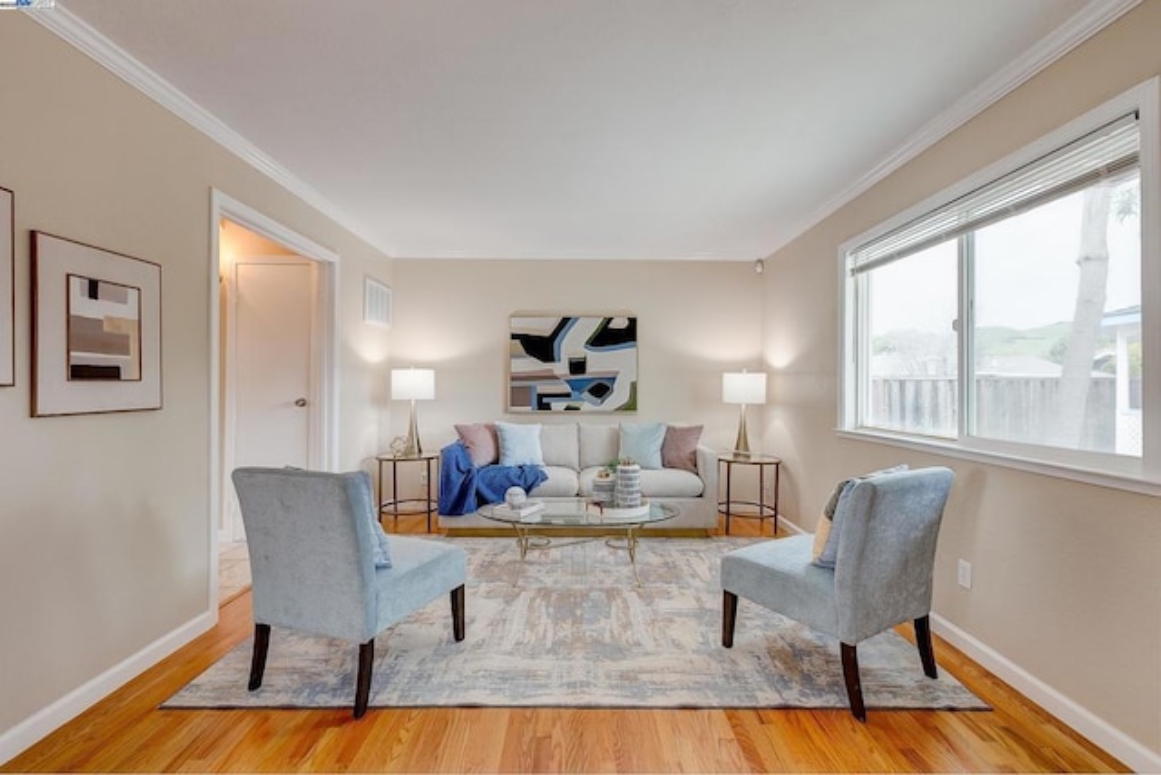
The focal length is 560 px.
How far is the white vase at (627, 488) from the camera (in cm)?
345.2
